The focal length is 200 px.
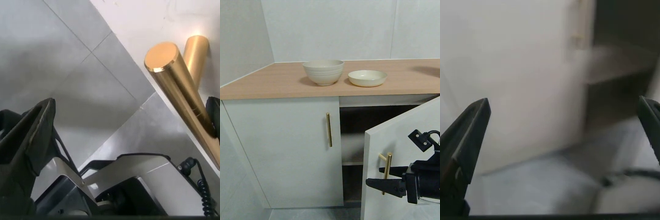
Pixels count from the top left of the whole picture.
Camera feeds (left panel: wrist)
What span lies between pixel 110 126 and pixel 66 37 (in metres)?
0.47

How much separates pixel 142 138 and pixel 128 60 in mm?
348

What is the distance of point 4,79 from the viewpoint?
617 millimetres

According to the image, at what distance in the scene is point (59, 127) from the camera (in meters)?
0.83

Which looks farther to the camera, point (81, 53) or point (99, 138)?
point (99, 138)

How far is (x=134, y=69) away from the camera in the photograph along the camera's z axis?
78.8cm

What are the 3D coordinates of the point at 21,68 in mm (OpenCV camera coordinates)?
(-268, -127, 613)

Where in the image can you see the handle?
(190, 91)

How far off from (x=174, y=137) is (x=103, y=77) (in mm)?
368

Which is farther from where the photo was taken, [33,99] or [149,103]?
[149,103]

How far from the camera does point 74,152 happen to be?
969 mm

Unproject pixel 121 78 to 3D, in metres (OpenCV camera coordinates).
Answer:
(0.048, -0.124, 0.789)

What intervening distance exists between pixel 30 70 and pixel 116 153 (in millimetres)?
527

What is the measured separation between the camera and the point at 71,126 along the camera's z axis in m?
0.85

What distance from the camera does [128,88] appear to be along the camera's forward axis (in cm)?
83.5

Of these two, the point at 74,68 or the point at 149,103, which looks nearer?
the point at 74,68

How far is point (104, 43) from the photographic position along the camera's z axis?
0.67 meters

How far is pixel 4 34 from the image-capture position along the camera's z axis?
1.771 ft
